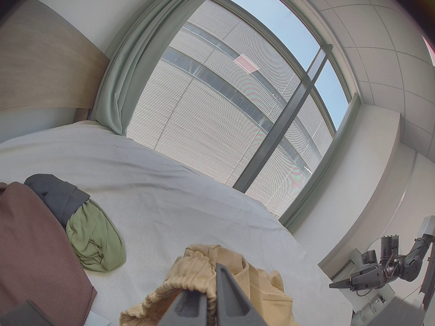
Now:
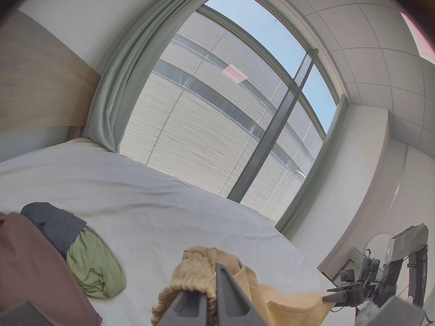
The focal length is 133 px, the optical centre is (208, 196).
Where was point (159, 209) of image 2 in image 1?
[164, 191]
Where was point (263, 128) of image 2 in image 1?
[273, 121]
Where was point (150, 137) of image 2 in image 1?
[158, 123]
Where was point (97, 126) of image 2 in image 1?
[105, 110]
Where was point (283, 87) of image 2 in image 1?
[295, 81]
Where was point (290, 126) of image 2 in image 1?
[299, 121]
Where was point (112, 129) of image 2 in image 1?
[120, 113]
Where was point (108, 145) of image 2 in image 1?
[115, 128]
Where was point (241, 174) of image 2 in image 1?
[248, 165]
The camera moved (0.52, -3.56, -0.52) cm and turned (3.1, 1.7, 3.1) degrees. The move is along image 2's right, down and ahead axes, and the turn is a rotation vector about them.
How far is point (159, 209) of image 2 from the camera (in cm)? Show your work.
Same point in image 1: (164, 191)
Lens distortion: small
Without the rotation = (164, 191) rotated by (-3.1, -1.7, -3.1) degrees = (160, 201)
Parallax in y = 201 - 209 = -8 px, too small to triangulate
Estimated depth ~ 52.3 cm
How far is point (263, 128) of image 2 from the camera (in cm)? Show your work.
Same point in image 1: (273, 121)
Lens distortion: too large to triangulate
Estimated depth ~ 138.1 cm
